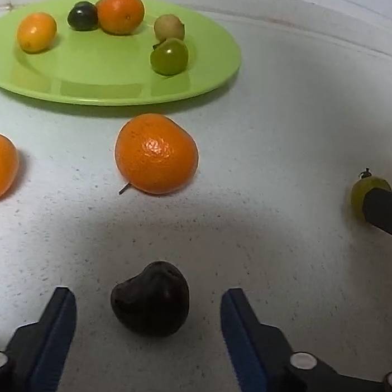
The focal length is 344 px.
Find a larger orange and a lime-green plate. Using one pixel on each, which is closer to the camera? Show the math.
Larger orange: at (156, 153), depth ≈ 14.9 cm
Lime-green plate: at (96, 86), depth ≈ 21.6 cm
Compare the depths: 14.9 < 21.6
Closer to the camera: larger orange
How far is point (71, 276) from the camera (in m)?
0.139
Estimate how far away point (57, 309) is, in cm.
9.6
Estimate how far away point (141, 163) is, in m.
0.150
